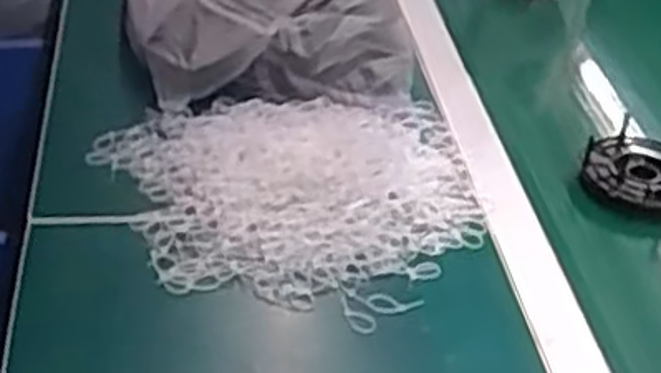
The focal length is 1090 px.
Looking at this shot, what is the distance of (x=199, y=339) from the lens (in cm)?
72.6

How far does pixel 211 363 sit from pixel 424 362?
14.2 centimetres

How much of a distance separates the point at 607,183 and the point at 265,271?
30.7 centimetres

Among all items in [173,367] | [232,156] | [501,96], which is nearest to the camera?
[173,367]

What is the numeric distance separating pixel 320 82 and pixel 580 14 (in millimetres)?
445

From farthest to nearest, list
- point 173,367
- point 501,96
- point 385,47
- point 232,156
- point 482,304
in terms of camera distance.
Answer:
point 501,96, point 385,47, point 232,156, point 482,304, point 173,367

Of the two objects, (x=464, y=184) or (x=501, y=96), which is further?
(x=501, y=96)

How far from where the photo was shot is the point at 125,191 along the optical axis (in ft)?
2.749

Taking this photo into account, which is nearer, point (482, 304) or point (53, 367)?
point (53, 367)

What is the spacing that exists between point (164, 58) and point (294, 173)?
17.5 centimetres

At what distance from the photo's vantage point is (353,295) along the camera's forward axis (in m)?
0.773

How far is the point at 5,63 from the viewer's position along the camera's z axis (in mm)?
1332

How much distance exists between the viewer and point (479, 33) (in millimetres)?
1321

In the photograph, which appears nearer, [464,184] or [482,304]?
[482,304]

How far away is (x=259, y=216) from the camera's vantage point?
819 mm

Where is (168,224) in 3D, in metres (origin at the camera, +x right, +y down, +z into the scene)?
(-0.121, 0.028, 0.808)

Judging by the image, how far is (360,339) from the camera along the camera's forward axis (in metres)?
0.739

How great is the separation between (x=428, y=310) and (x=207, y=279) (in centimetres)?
15.7

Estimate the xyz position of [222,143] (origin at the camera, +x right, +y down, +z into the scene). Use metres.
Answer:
(-0.088, -0.035, 0.890)

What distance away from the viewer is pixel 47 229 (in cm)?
79.9

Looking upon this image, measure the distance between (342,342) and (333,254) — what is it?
8.4cm

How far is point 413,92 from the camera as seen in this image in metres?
0.992

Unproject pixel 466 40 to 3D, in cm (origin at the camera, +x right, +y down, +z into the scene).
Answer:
(16.4, -17.6, 131.1)
